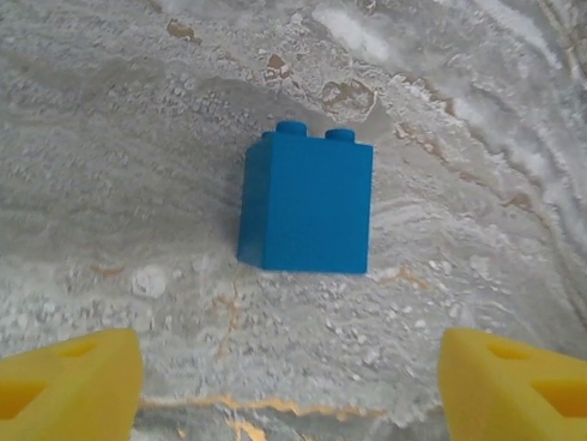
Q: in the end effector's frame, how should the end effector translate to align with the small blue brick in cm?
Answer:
0.5 right, 0.8 up
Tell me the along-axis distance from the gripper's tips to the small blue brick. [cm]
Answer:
4.8
